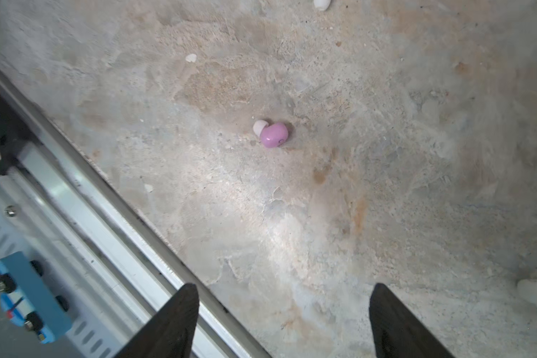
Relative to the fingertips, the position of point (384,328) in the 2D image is lower.
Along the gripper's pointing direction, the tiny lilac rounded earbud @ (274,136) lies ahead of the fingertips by 10 centimeters.
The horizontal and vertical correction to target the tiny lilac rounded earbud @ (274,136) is 1 centimeter left and 2 centimeters up.
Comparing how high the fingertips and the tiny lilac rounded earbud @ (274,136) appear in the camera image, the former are lower.
